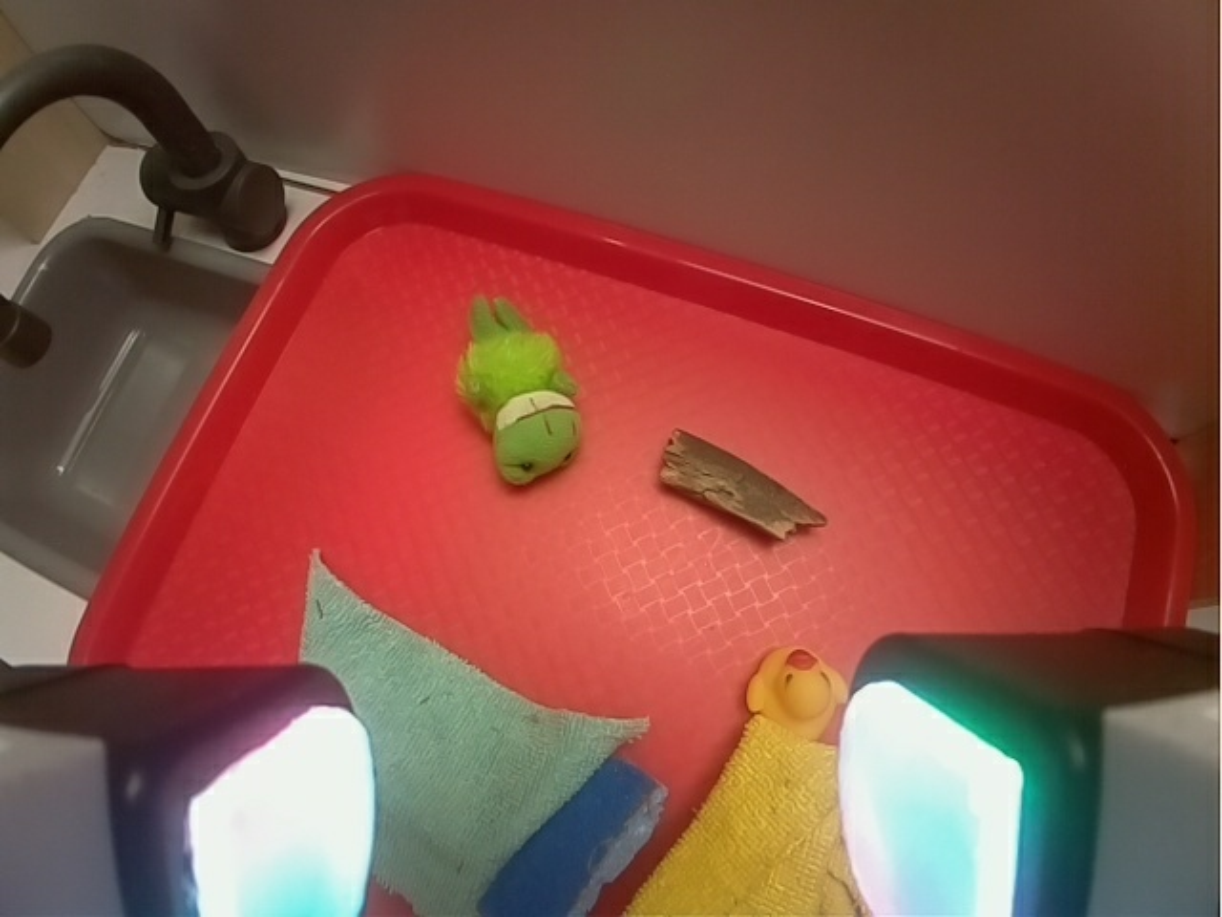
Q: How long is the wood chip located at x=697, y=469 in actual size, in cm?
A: 6.2
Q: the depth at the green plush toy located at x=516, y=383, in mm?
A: 242
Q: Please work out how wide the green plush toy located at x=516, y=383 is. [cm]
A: 4.0
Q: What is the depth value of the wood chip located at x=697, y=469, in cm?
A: 24.5
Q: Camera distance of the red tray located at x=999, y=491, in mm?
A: 248
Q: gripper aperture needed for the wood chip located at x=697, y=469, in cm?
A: 2.0
